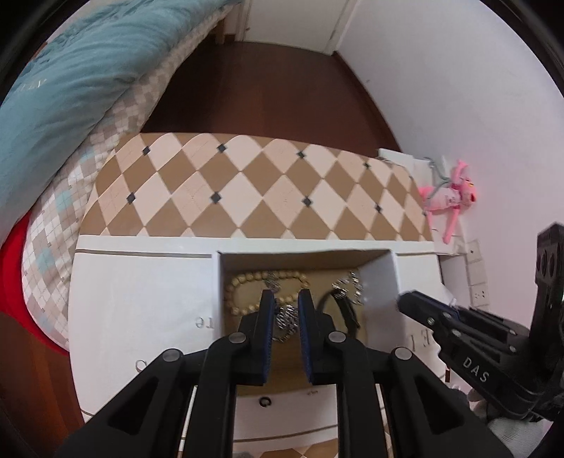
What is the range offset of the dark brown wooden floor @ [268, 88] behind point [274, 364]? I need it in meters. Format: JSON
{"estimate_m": 0.858}
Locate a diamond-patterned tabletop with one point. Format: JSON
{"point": [247, 183]}
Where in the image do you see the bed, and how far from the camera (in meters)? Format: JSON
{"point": [116, 127], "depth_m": 0.269}
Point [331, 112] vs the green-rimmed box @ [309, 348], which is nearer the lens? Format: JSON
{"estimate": null}
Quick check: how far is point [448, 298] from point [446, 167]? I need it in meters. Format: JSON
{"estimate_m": 0.538}
